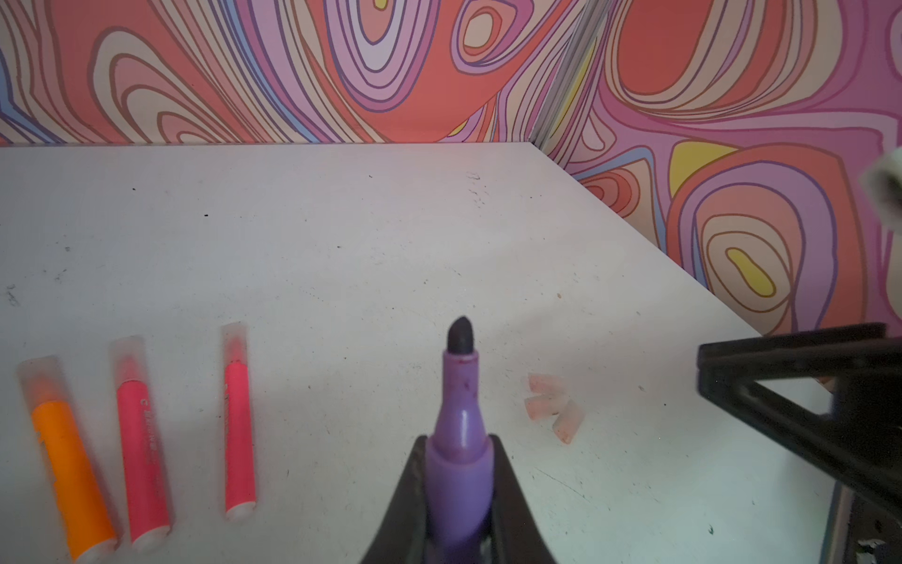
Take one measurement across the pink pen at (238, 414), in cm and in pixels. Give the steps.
Real span ≈ 13.5 cm
Edges: (237, 323), (241, 519)
Span in pixels = √((241 - 237)² + (519 - 323)²) = 196 px
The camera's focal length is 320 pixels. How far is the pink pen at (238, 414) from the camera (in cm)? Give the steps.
Distance from the camera = focal length × real span / span in pixels = 320 × 13.5 / 196 = 22.0 cm
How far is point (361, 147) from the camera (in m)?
0.540
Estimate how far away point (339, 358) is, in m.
0.281
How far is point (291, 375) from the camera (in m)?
0.259
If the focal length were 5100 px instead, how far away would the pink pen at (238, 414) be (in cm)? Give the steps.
Distance from the camera = focal length × real span / span in pixels = 5100 × 13.5 / 196 = 351.3 cm
